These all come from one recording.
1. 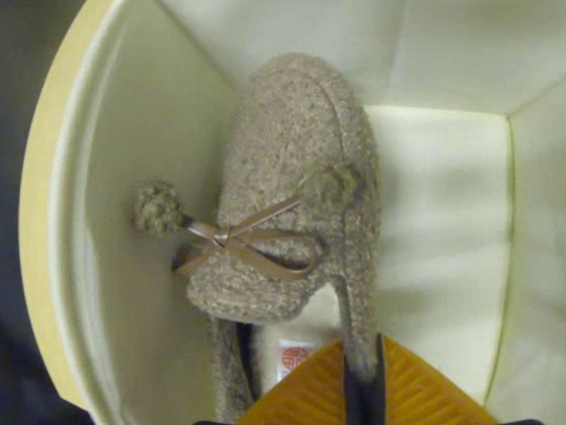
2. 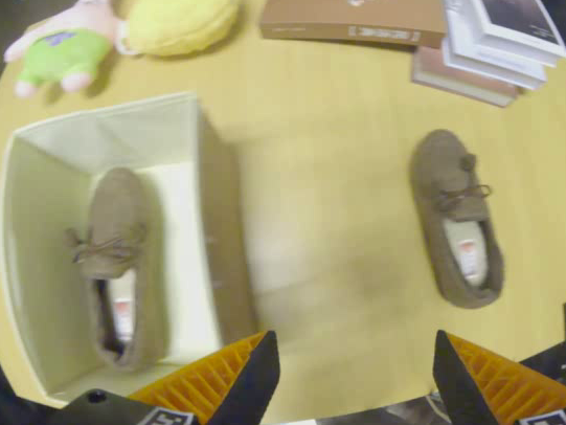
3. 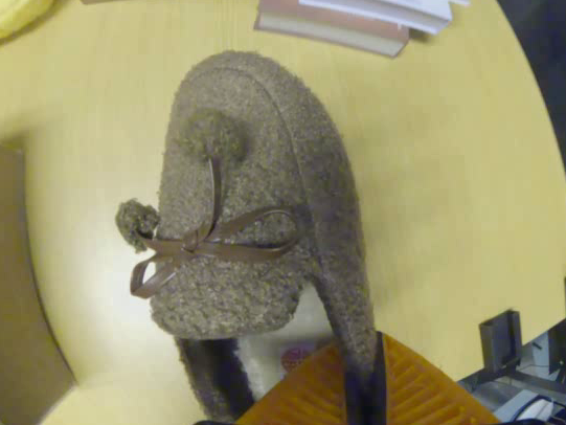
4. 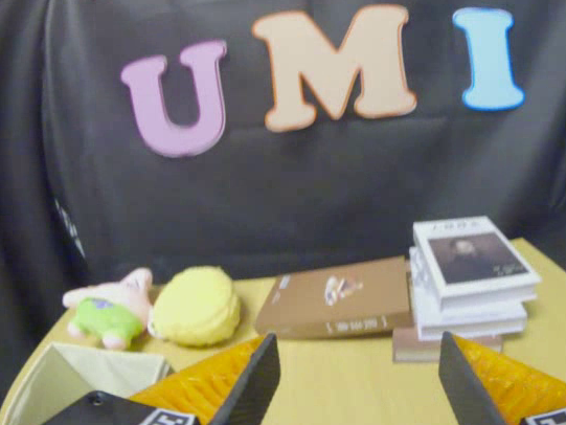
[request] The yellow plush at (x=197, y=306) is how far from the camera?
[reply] 54.8 cm, roughly.
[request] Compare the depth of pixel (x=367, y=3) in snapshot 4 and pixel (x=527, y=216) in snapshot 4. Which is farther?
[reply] Pixel (x=527, y=216) in snapshot 4 is further.
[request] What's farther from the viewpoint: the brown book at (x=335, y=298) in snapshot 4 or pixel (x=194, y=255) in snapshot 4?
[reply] Looks like pixel (x=194, y=255) in snapshot 4.
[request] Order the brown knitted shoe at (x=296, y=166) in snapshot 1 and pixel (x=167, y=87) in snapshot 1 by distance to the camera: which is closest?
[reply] I'd say the brown knitted shoe at (x=296, y=166) in snapshot 1.
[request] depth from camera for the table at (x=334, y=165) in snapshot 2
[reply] Around 40.4 cm.
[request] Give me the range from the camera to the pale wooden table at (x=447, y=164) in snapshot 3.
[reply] Estimated at 32.8 cm.
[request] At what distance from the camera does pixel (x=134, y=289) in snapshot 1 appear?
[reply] Close to 13.7 cm.
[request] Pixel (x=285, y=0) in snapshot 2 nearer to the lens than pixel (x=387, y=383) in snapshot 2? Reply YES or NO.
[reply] NO
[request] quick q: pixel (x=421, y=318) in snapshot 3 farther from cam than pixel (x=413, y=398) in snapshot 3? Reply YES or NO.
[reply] YES
